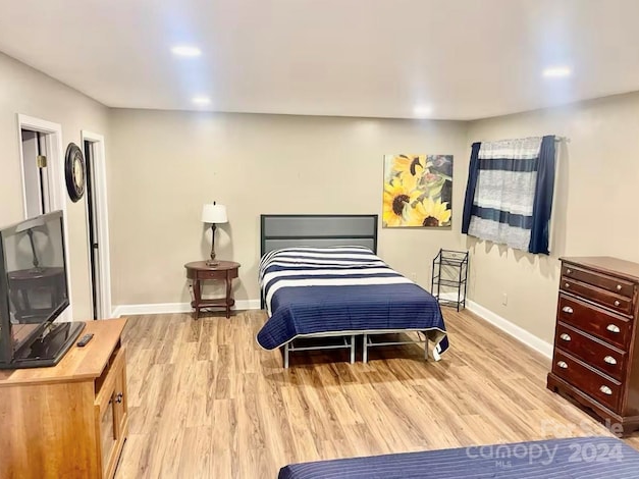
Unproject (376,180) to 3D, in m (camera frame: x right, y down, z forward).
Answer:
(0.73, -0.75, 5.88)

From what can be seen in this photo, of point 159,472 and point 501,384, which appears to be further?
point 501,384

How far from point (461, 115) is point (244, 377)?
3743 mm

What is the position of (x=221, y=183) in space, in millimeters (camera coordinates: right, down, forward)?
(-1176, -667, 5536)

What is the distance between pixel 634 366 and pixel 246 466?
2550 millimetres

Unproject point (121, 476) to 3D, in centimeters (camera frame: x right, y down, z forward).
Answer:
(-110, 132, 256)

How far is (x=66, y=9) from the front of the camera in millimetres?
1920

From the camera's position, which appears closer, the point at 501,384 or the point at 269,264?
the point at 501,384

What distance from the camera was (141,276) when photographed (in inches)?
216

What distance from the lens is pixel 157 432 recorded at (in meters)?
3.00

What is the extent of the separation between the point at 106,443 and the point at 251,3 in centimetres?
224

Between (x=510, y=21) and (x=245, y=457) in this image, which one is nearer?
(x=510, y=21)

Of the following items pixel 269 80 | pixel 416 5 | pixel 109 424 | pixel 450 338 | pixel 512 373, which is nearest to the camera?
pixel 416 5

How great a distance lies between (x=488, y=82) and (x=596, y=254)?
179 cm

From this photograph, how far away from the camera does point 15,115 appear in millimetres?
2791

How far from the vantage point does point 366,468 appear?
1.74m

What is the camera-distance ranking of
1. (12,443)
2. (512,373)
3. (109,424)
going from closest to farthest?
(12,443) < (109,424) < (512,373)

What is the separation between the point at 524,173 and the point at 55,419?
14.6 ft

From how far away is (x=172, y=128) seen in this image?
5346 mm

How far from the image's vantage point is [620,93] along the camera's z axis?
141 inches

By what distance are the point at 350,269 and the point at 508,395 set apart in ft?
6.61

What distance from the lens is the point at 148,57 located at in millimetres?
2700

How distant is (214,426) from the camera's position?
310cm
